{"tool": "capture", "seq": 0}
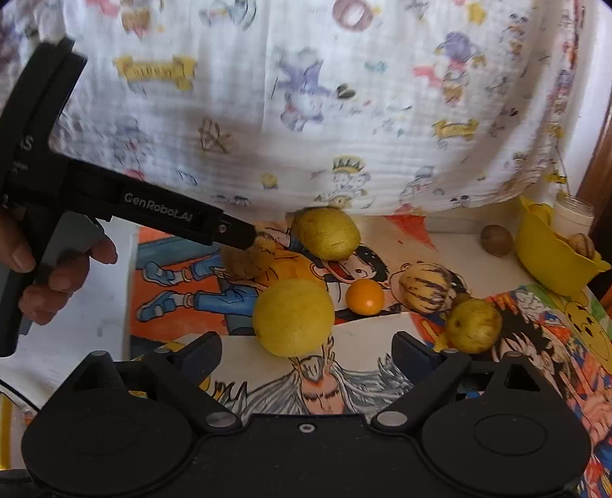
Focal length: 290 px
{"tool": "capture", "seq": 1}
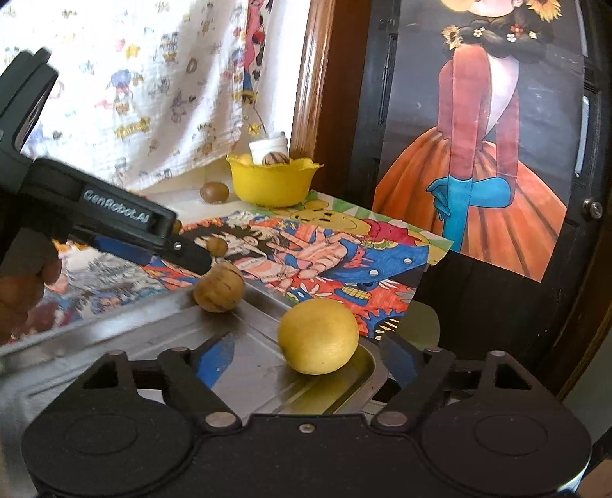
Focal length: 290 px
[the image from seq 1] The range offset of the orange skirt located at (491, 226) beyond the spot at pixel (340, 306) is 51.2 cm.
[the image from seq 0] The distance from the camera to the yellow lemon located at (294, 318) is 18.4 cm.
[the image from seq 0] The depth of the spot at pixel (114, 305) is 20.3 cm.
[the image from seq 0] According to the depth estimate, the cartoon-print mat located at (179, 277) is 24.0 cm from the camera.
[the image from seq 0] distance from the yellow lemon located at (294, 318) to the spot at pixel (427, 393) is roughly 12.7 cm
